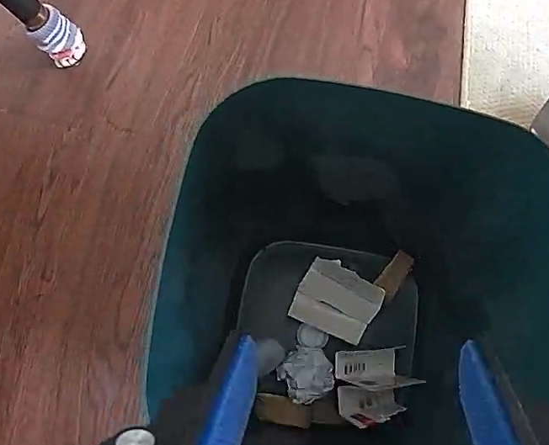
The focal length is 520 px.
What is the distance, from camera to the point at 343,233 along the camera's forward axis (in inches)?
19.59

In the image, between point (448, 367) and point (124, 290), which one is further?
point (124, 290)

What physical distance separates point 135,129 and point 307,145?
308 millimetres

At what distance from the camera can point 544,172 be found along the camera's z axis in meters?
0.275

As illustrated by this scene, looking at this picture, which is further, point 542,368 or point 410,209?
point 410,209

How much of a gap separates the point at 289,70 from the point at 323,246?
0.223 metres

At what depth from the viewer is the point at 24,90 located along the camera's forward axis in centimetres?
59.5

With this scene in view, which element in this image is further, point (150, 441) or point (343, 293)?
point (343, 293)

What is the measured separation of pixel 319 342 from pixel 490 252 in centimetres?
19.9

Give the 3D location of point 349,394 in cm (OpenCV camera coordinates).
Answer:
(6.9, 16.5, 47.1)

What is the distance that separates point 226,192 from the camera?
0.349 m

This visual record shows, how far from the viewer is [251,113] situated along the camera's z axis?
291 millimetres

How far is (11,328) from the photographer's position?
51.4 centimetres

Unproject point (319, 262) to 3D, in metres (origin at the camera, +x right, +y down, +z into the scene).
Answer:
(0.042, 0.038, 0.485)

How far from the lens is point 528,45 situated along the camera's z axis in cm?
61.8

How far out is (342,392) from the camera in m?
0.472

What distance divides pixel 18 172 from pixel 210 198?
1.194 ft
